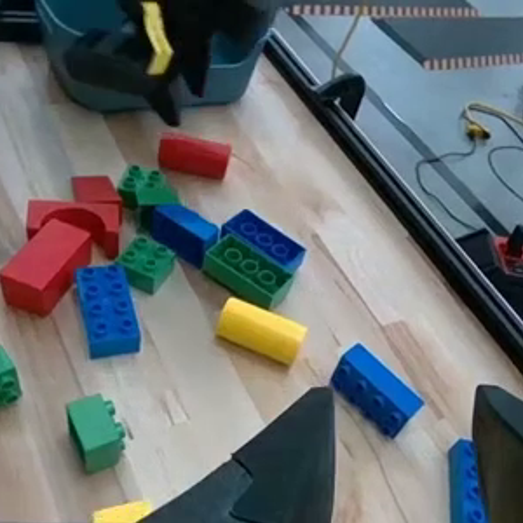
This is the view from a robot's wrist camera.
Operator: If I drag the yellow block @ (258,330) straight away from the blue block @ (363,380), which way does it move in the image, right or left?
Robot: left
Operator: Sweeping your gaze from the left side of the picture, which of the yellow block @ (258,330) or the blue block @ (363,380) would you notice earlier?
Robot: the yellow block
